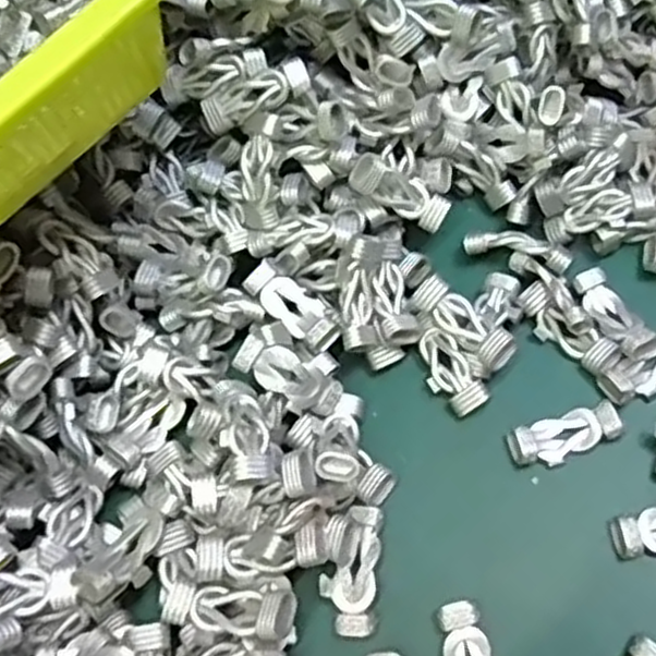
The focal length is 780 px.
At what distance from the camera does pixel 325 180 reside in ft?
1.049

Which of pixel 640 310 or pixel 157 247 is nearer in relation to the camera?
pixel 640 310

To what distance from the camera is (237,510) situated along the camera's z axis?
27.7 centimetres

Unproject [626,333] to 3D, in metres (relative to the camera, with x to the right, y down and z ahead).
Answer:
(0.115, 0.002, 0.293)

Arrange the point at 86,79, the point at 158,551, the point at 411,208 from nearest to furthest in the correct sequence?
the point at 86,79 → the point at 158,551 → the point at 411,208

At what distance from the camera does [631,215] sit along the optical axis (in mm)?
304

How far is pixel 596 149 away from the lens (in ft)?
1.019

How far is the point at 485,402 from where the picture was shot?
0.298m

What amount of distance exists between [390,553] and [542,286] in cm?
11.7

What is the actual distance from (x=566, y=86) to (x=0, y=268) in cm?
23.5

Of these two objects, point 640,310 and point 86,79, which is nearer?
point 86,79

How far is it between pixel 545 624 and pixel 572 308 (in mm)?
113

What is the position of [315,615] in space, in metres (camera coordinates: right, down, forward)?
(-0.004, 0.101, 0.285)

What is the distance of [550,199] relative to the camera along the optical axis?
1.023ft

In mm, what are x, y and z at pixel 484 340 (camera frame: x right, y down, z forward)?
(60, 5, 295)

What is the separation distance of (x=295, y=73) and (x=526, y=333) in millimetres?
139

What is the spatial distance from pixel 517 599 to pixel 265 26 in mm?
235

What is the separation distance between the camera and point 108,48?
0.259 metres

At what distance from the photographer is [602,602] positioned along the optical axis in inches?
10.59

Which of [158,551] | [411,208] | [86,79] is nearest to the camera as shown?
[86,79]

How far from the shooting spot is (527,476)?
11.37 inches

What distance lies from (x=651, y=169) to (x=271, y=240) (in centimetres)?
16.2

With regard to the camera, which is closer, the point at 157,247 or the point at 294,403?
the point at 294,403
